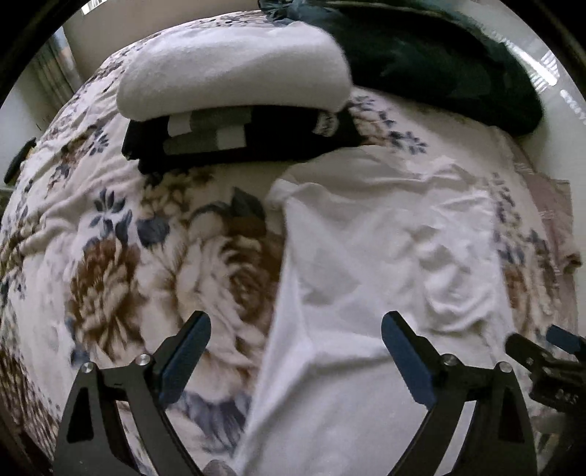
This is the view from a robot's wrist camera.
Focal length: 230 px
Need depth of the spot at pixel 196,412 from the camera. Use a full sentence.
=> The depth of the spot at pixel 196,412 is 0.170 m.
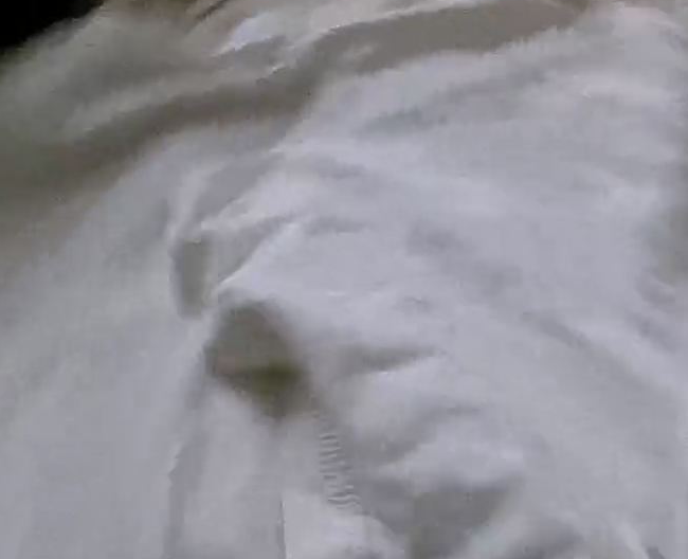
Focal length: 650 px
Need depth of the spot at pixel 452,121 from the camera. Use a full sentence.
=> The depth of the spot at pixel 452,121 is 0.181 m.
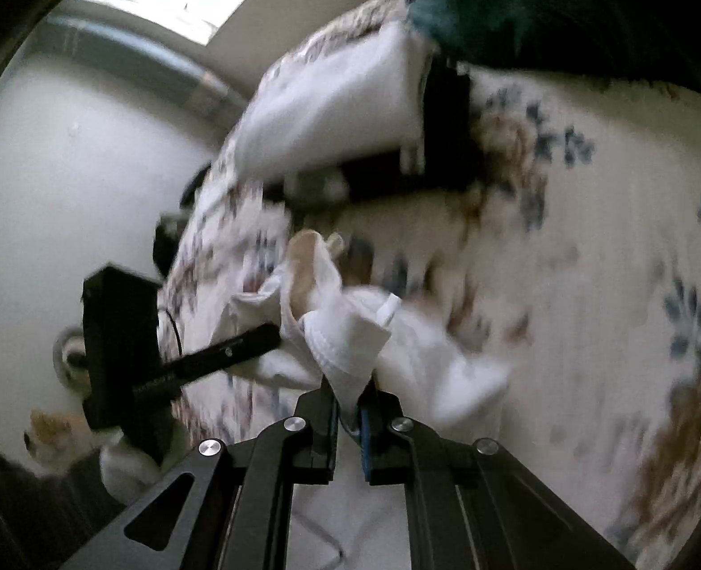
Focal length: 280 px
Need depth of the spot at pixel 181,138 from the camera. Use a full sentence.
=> The depth of the spot at pixel 181,138 is 1.634 m.
